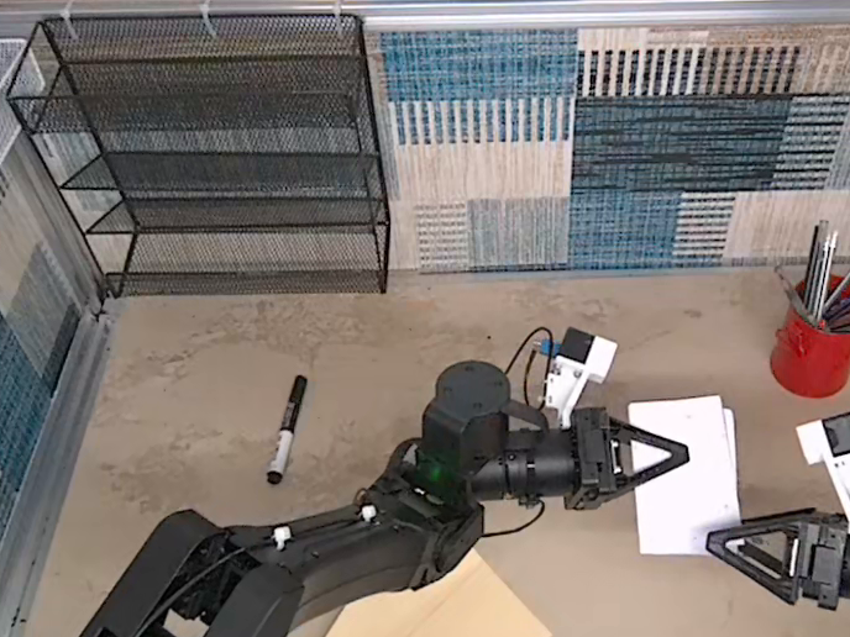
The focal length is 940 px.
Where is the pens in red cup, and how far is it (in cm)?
(839, 298), 106.9 cm
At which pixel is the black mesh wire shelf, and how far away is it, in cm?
(188, 145), 110.9 cm
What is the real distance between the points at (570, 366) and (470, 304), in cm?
42.8
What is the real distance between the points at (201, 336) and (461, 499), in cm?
59.2
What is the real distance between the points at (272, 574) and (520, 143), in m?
0.72
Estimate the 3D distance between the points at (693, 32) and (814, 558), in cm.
59.8
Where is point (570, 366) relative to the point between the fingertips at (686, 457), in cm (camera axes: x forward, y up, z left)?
0.6, 7.7, 9.7
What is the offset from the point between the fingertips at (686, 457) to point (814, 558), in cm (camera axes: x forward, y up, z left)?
-9.8, -6.5, -7.6
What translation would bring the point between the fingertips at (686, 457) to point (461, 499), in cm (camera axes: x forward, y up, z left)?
-6.8, -2.6, 18.6
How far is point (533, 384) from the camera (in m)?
0.81
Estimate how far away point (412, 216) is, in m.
1.19
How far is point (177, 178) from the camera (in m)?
1.13
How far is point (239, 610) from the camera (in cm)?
50.1
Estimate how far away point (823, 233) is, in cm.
104.9
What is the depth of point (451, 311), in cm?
120.1
